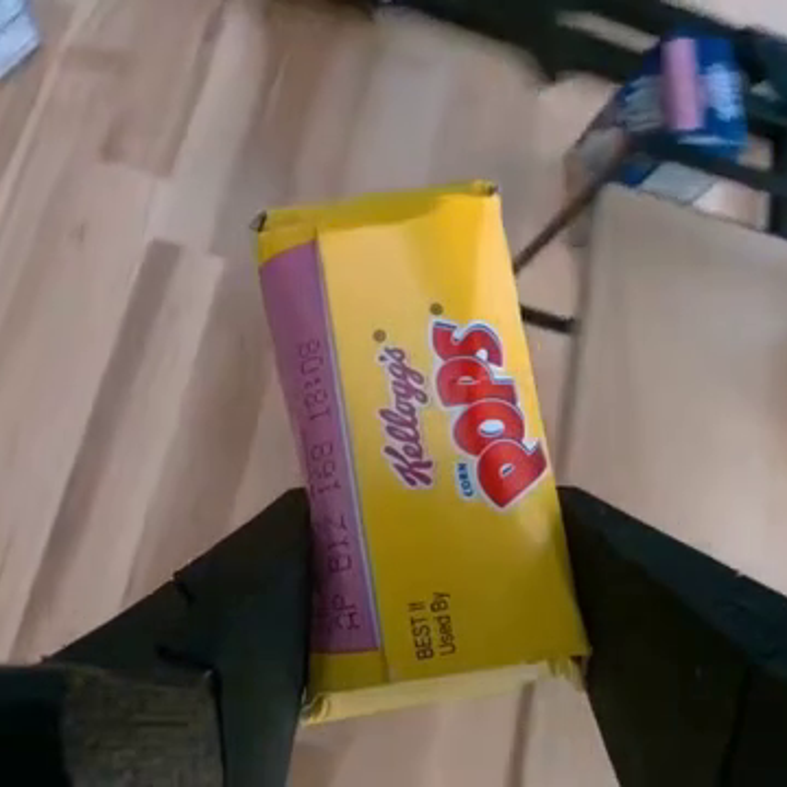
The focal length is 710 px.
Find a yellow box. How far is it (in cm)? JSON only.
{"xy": [447, 619], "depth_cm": 8.5}
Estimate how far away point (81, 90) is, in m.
0.43
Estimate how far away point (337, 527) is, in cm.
9.0
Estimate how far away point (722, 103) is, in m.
0.37
